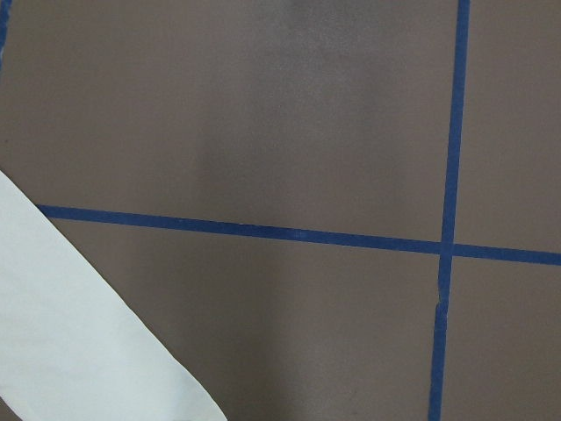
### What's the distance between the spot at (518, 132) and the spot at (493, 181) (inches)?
About 1.8 inches

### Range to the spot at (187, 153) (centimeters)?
About 34.4 centimeters

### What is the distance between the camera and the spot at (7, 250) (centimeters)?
About 34.2 centimeters

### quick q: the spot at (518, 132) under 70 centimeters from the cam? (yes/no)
Yes

